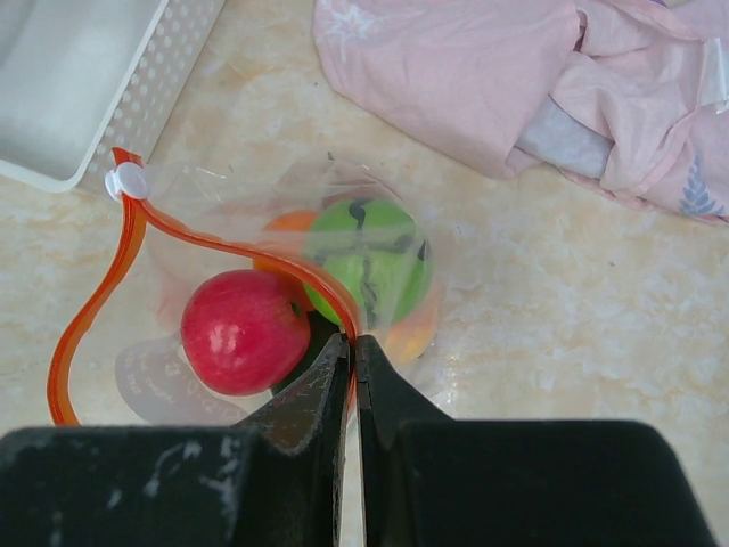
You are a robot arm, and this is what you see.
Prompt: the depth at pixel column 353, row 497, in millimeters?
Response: Somewhere near 367 millimeters.

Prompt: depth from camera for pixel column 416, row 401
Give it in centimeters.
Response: Somewhere near 8.7 centimeters.

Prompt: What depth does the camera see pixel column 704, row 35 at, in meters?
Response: 0.343 meters, roughly.

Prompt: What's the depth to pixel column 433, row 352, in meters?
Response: Roughly 0.383 meters.

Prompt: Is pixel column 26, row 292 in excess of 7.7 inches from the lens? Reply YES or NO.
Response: YES

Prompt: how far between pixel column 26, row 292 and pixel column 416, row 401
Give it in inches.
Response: Roughly 16.8 inches in a straight line.

